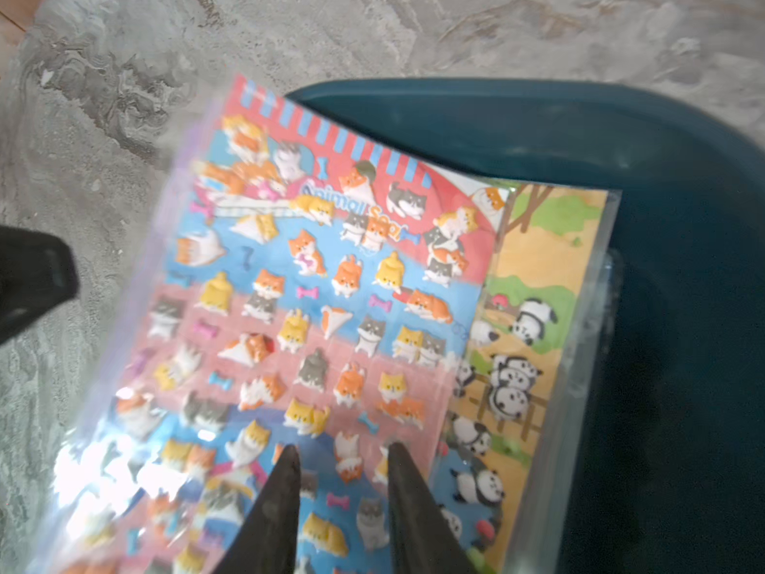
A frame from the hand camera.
To land on the storage box seen at (707, 192), should the stickers seen at (303, 292) move up or down on screen?
up
The storage box seen at (707, 192) doesn't move. Which way, right or left, does the stickers seen at (303, 292) need to travel in the image to reach it?
right
Assess: does a 1.7 centimeters forward motion of the gripper leave the fingertips short of the stickers seen at (303, 292)? Write 1 for yes and 0 for no.
1
Would the gripper fingertips undershoot the storage box seen at (707, 192) given a forward move of 4 centimeters? Write 1 for yes and 0 for no.
0
